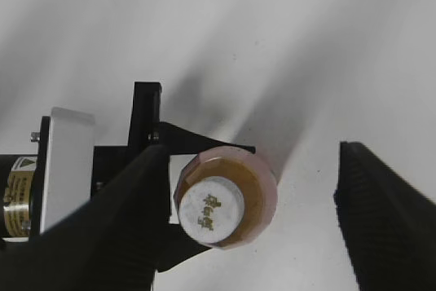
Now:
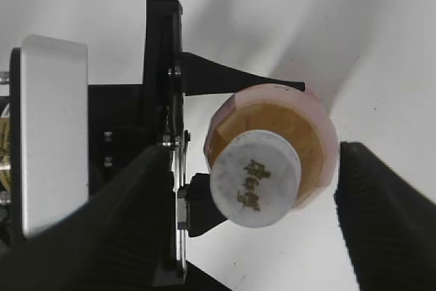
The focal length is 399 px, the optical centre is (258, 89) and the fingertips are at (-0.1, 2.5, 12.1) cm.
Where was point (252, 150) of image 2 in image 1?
[209, 187]
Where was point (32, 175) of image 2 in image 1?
[50, 206]
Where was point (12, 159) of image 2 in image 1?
[34, 197]
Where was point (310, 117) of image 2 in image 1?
[254, 170]
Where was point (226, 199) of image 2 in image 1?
[190, 222]
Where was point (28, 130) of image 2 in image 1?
[50, 174]
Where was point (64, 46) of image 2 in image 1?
[80, 116]
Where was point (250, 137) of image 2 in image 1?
[208, 179]
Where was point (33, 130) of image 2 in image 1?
[54, 174]
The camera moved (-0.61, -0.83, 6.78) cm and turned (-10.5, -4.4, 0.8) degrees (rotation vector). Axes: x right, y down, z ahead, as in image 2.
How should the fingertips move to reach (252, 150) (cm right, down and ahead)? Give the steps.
In image 1: (209, 187)
Lens distortion: small
Without the rotation = (209, 187) rotated by (10.5, 4.4, -0.8) degrees = (242, 112)
Disparity in y = 112 - 150 = -38 px
Pixels from centre = 112 - 89 = 23 px
Depth = (focal length · move down - pixels from centre · move ahead) / disparity = (399 · (-0.83) - 23 · 6.78) / (-38) = (-331.17 - 155.94) / (-38) = -487.11 / (-38) = 12.8 cm
Right of the camera = (x - centre x) · depth / focal length = (252 - 258) · 12.8 / 399 = -0.2 cm
Down from the camera = (y - centre y) · depth / focal length = (150 - 89) · 12.8 / 399 = 2.0 cm
From the fingertips = (right, down, depth) - fingertips = (-0.2, 2.0, 12.8) - (-0.1, 2.5, 12.1) = (-0.1, -0.5, 0.7) cm
Would the fingertips close on that exact spot? maybe
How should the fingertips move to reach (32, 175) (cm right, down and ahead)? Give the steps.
In image 1: (50, 206)
Lens distortion: small
Without the rotation = (50, 206) rotated by (10.5, 4.4, -0.8) degrees = (95, 130)
Disparity in x = 95 - 32 = 63 px
Pixels from centre = 95 - 258 = -163 px
Depth = (focal length · move right - pixels from centre · move ahead) / disparity = (399 · (-0.61) - (-163) · 6.78) / 63 = (-243.39 - (-1105.14)) / 63 = 861.75 / 63 = 13.7 cm
Right of the camera = (x - centre x) · depth / focal length = (32 - 258) · 13.7 / 399 = -7.8 cm
Down from the camera = (y - centre y) · depth / focal length = (175 - 89) · 13.7 / 399 = 3.0 cm
From the fingertips = (right, down, depth) - fingertips = (-7.8, 3.0, 13.7) - (-0.1, 2.5, 12.1) = (-7.7, 0.5, 1.6) cm
Would the fingertips close on that exact spot? no
